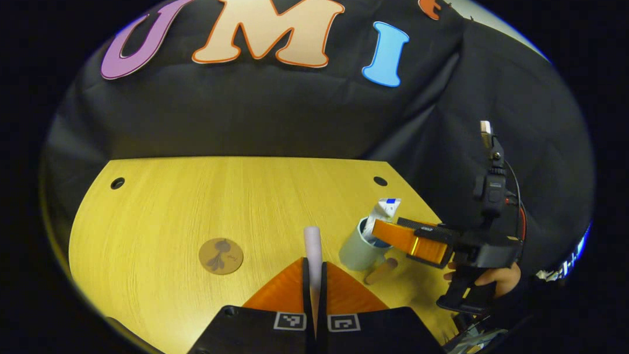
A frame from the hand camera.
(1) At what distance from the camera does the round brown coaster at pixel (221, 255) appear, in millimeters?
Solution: 287
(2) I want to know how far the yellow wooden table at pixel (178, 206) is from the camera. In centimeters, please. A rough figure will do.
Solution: 35
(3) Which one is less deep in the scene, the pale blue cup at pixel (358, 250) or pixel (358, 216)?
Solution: pale blue cup at pixel (358, 250)
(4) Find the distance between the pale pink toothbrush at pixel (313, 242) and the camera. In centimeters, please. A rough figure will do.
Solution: 14
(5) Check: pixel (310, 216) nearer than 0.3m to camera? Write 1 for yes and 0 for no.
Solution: 0
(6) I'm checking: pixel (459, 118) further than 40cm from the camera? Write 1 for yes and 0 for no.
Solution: 1
